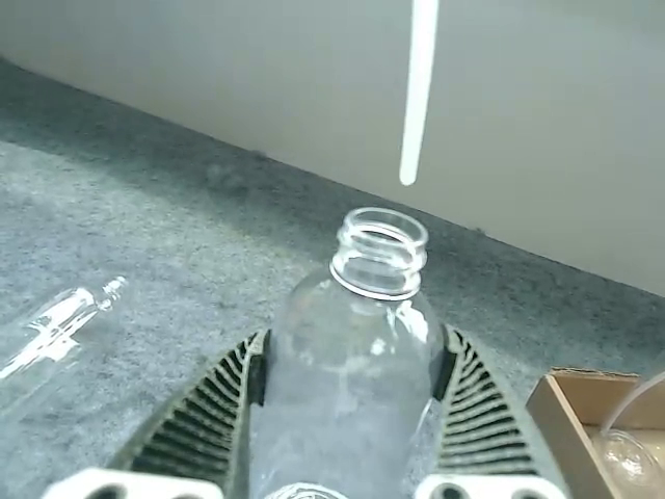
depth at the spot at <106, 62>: 53.2 cm
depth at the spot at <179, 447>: 8.1 cm
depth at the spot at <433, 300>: 35.9 cm
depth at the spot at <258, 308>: 31.3 cm
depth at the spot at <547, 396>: 25.1 cm
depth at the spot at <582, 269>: 44.7 cm
